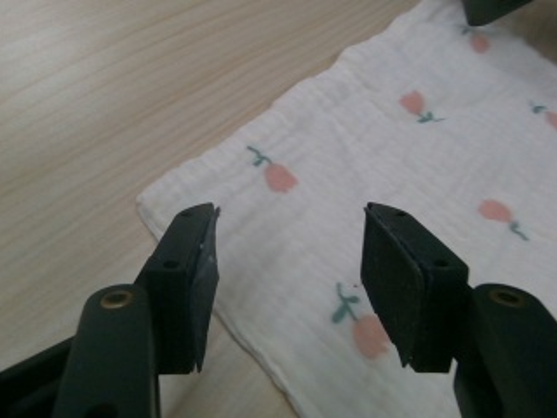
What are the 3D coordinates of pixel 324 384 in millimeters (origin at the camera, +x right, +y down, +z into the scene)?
(16, 61, 133)

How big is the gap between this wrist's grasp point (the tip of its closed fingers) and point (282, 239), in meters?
0.045

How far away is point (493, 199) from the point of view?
0.642ft

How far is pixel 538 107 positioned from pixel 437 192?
0.378 feet

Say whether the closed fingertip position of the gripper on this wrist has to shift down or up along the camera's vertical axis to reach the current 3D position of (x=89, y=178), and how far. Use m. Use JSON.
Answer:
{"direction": "up", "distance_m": 0.020}

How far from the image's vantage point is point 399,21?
0.863ft

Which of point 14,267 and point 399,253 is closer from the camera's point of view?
point 399,253

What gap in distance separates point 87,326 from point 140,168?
0.111 m

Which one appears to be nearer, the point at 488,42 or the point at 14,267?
the point at 14,267

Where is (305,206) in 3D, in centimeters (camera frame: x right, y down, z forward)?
(1.2, -0.1, 16.9)

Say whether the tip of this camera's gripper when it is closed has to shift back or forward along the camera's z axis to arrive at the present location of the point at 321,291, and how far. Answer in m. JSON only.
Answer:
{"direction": "forward", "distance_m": 0.036}

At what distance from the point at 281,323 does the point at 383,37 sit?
0.200 m

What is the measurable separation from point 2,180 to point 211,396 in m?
0.117

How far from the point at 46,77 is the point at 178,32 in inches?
2.97

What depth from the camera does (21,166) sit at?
5.84 inches

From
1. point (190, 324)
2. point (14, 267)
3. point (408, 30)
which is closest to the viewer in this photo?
point (190, 324)

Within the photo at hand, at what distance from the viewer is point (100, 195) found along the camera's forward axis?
0.491 feet

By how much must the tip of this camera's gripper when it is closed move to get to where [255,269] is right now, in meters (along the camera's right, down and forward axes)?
(-0.012, 0.016, 0.035)

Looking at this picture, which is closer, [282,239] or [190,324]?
[190,324]

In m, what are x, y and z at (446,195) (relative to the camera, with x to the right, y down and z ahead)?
(0.082, -0.006, 0.190)

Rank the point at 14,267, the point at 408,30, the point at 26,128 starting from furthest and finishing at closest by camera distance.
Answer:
the point at 408,30, the point at 26,128, the point at 14,267

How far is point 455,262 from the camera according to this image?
0.075 metres

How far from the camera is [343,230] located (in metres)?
0.167

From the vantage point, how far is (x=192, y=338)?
72 millimetres

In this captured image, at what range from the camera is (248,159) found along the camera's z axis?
0.175m

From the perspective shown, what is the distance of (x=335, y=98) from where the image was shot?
209 mm

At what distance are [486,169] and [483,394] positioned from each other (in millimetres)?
168
